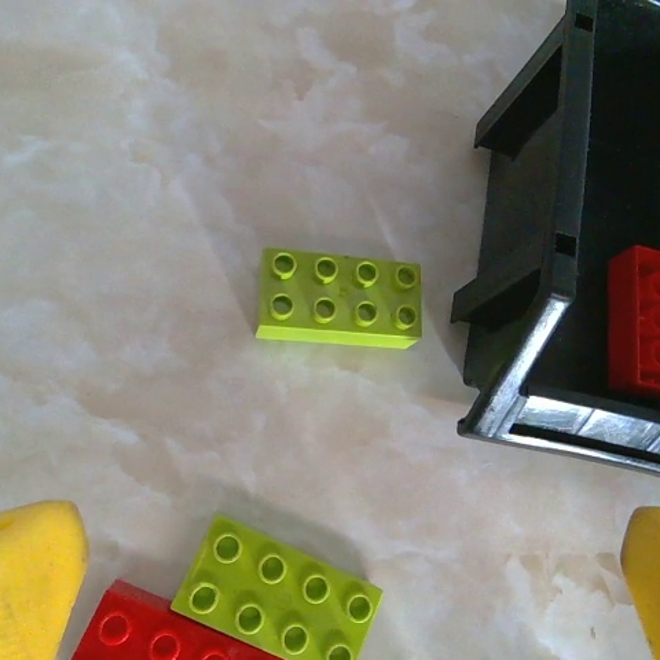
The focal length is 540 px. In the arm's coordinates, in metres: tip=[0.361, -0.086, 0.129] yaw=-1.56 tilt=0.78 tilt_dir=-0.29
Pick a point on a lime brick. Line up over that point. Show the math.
Lime brick: pixel (279, 594)
Going straight down, the gripper lands at: (264, 510)
Offset right in the picture ≈ 0.004 m
Offset up in the picture ≈ -0.026 m
Picture right, in the arm's axes = (cos(yaw), sin(yaw)) = (cos(-1.56), sin(-1.56)) = (0.011, -1.000)
Picture up, in the arm's axes = (-sin(yaw), cos(yaw)) = (1.000, 0.011)
Move = offset right · picture right + offset up · picture up = 0.004 · (0.011, -1.000) + (-0.026) · (1.000, 0.011) = (-0.026, -0.004) m
Target = tip + move = (0.361, -0.086) + (-0.026, -0.004) = (0.335, -0.090) m
Distance to move = √((-0.026)² + (-0.004)²) = 0.026 m
Lined up before moving (within 0.02 m)? 0.026 ≥ 0.02, so no
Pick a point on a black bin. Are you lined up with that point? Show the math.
Black bin: pixel (531, 206)
Going straight down, the gripper lands at: (264, 510)
Offset right in the picture ≈ 0.085 m
Offset up in the picture ≈ 0.108 m
Picture right, in the arm's axes = (cos(yaw), sin(yaw)) = (cos(-1.56), sin(-1.56)) = (0.011, -1.000)
Picture up, in the arm's axes = (-sin(yaw), cos(yaw)) = (1.000, 0.011)
Move = offset right · picture right + offset up · picture up = 0.085 · (0.011, -1.000) + 0.108 · (1.000, 0.011) = (0.109, -0.084) m
Target = tip + move = (0.361, -0.086) + (0.109, -0.084) = (0.470, -0.170) m
Distance to move = √(0.109² + (-0.084)²) = 0.138 m
Lined up (within 0.02 m)? 0.138 ≥ 0.02, so no
